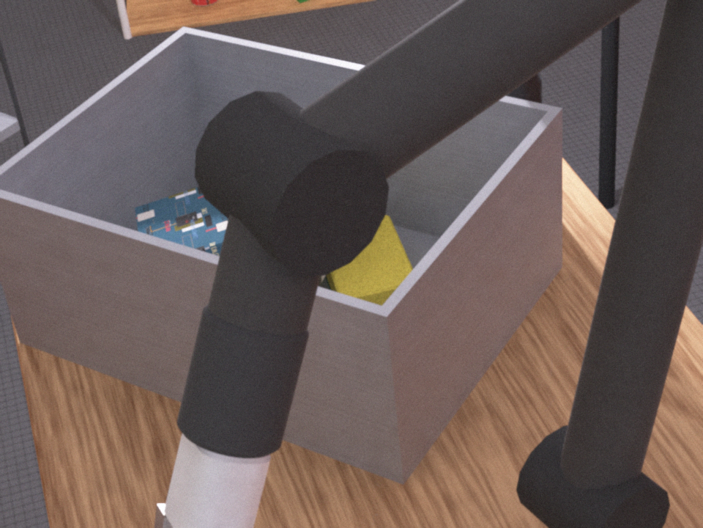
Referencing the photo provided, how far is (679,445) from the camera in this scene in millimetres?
1077

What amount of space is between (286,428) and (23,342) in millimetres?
289

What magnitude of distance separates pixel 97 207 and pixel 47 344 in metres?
0.141

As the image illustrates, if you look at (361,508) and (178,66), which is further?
(178,66)

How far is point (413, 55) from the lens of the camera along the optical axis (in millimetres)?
658

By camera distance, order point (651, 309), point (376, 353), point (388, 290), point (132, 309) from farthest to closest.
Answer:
point (388, 290) > point (132, 309) > point (376, 353) > point (651, 309)

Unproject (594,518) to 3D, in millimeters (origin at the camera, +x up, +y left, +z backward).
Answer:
(-157, -150, -851)

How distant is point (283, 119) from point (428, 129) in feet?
0.228

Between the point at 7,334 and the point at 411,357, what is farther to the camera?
the point at 7,334

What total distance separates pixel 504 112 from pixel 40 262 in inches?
16.31

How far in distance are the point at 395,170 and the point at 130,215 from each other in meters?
0.701

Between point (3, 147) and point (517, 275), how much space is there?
178.7 centimetres

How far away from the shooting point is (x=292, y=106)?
67.5cm

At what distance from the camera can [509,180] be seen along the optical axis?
1.102 meters

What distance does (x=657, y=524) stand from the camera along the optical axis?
2.903ft

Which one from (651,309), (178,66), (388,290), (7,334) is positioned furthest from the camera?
(7,334)

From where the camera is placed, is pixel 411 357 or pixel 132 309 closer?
pixel 411 357

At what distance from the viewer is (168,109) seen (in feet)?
4.406

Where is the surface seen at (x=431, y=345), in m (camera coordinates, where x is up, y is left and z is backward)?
(-0.062, -0.061, -1.051)

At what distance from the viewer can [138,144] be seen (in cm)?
131.7

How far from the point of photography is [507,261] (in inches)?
45.04

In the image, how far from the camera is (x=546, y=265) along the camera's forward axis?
122.9cm

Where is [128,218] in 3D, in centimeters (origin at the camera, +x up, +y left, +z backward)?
(4.3, 21.5, -133.2)
